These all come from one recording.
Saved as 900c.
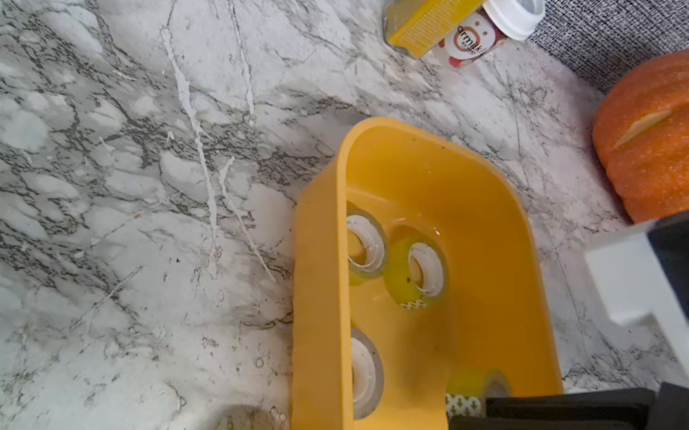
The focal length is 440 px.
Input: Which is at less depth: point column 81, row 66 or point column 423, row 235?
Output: Point column 81, row 66.
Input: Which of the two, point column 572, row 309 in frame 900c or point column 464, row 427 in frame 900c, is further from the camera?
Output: Point column 572, row 309 in frame 900c.
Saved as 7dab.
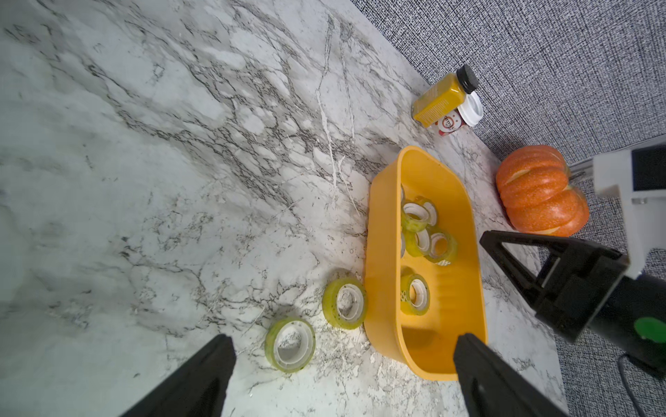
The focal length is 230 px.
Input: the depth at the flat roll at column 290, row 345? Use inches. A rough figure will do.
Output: About 8 inches.
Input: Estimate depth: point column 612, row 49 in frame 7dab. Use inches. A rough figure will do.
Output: About 17 inches.
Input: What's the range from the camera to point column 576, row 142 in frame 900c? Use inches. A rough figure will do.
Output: About 22 inches.
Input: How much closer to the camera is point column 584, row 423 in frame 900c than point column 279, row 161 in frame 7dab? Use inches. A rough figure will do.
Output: 2 inches.
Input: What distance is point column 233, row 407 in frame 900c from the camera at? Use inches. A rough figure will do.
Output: About 8 inches.
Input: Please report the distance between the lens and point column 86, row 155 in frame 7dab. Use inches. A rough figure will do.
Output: About 6 inches.
